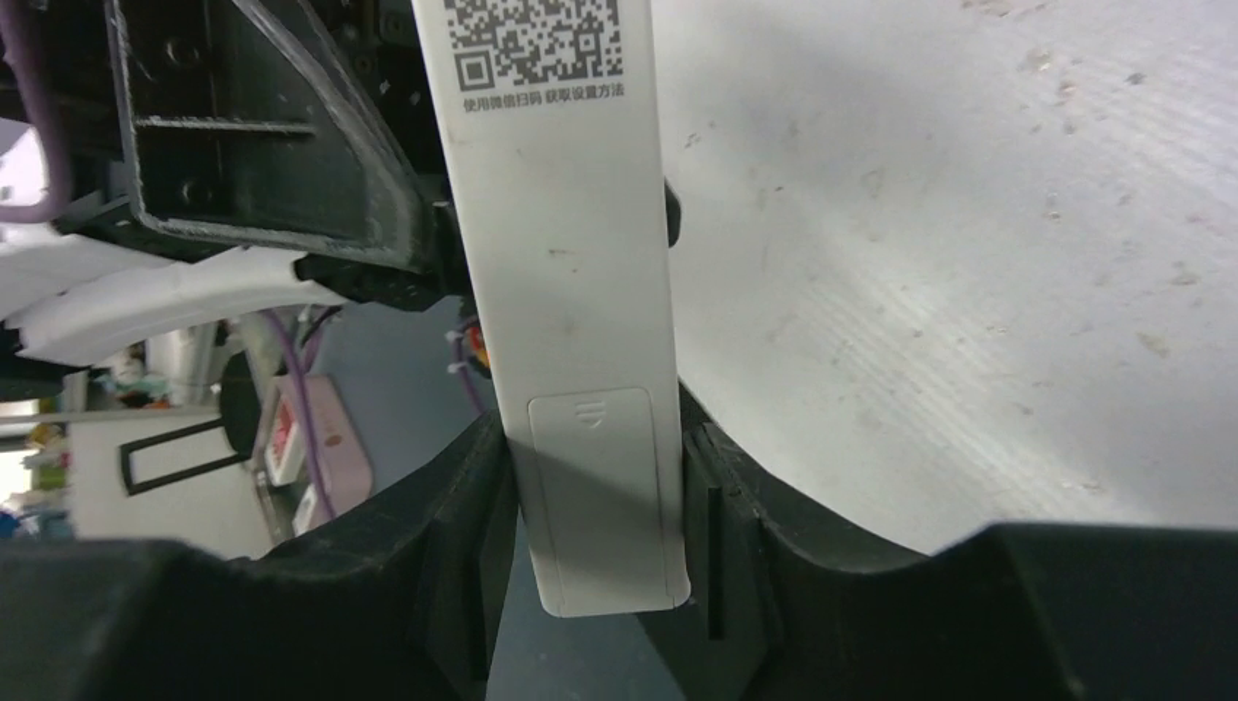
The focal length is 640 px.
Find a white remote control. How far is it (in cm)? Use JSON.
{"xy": [539, 64], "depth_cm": 9.8}
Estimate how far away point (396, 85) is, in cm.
19.4
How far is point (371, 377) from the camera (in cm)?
69.2
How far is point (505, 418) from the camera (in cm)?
12.4
